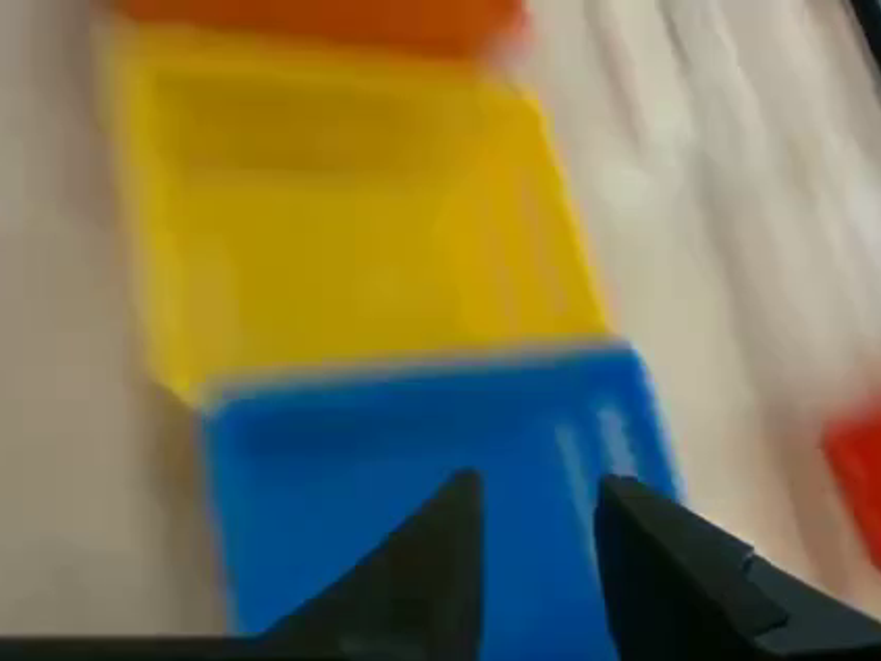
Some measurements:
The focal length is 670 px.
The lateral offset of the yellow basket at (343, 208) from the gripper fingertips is 6.9 centimetres left.
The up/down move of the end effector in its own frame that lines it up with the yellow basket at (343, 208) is 2.3 centimetres up.
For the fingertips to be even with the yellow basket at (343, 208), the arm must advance 18.9 centimetres.
